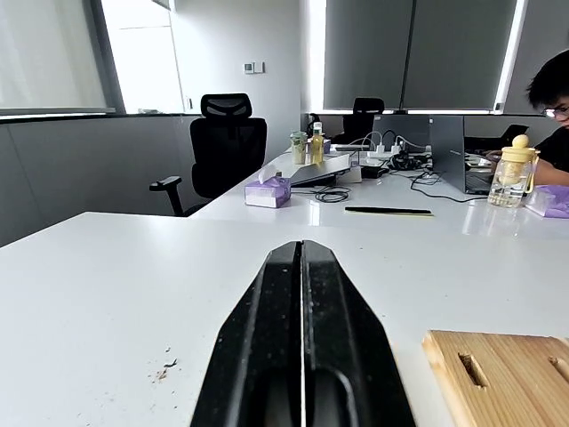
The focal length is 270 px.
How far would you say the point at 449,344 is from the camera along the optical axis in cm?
27.4

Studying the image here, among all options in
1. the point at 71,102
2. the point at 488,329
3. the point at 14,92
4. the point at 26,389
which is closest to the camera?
the point at 26,389

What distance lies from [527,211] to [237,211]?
76.0 cm

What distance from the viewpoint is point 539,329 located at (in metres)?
0.327

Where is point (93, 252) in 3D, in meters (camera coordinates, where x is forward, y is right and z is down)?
(0.489, -0.362, 0.037)

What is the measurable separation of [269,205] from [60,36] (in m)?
1.488

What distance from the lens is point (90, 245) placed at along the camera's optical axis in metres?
0.511

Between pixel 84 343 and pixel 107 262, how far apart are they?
0.191 metres

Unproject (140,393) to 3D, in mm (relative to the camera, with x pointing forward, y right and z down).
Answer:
(250, -142, 150)

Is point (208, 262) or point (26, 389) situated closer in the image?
point (26, 389)

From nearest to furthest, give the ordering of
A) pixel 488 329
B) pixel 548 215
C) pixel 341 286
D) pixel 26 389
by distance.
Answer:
pixel 341 286 → pixel 26 389 → pixel 488 329 → pixel 548 215

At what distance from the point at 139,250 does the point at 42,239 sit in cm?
21.9

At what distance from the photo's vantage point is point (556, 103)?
0.859 meters

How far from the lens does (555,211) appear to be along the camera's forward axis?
0.657 metres

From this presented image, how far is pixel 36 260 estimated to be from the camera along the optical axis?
0.460m

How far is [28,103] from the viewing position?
3.821 feet

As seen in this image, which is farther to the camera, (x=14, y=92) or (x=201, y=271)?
(x=14, y=92)

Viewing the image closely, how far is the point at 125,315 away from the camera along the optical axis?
1.126 ft

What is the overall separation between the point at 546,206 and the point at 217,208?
82.6 cm

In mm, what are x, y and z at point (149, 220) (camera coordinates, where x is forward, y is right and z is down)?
(627, -335, -26)

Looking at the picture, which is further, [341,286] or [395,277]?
[395,277]

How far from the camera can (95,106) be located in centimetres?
149.2

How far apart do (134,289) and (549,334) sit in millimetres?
542
